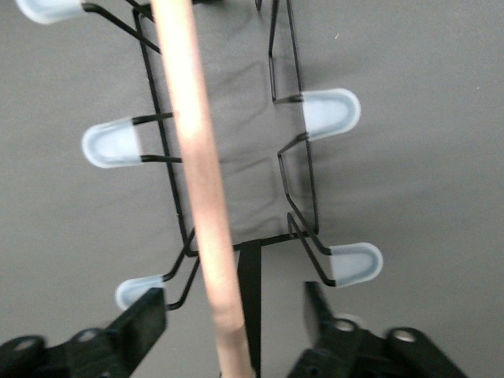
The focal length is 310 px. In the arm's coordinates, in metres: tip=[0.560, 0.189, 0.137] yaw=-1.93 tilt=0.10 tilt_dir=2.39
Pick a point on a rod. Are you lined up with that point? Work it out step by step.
Rod: at (194, 158)
Spot straight below the gripper: (235, 307)
Error right in the picture ≈ -0.007 m
Error up in the picture ≈ 0.084 m
Picture right, in the arm's axes = (cos(yaw), sin(yaw)) = (cos(-1.93), sin(-1.93)) = (-0.352, -0.936)
Picture up, in the arm's axes = (-sin(yaw), cos(yaw)) = (0.936, -0.352)
Move = error right × picture right + error up × picture up = -0.007 × (-0.352, -0.936) + 0.084 × (0.936, -0.352) = (0.081, -0.023) m
Goal = tip + move = (0.560, 0.189) + (0.081, -0.023) = (0.641, 0.166) m
Length of the move = √(0.081² + (-0.023)²) = 0.084 m
Lined up (within 0.02 m)? 0.084 ≥ 0.02, so no
